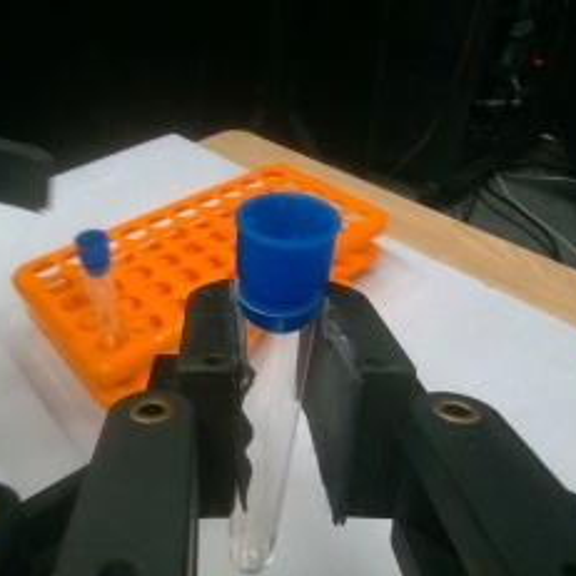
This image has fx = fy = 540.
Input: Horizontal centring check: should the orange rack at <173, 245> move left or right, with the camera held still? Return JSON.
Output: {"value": "right"}
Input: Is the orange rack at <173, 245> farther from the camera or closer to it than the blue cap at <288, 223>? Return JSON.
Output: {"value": "farther"}
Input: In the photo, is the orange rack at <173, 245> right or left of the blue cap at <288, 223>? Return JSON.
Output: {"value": "left"}
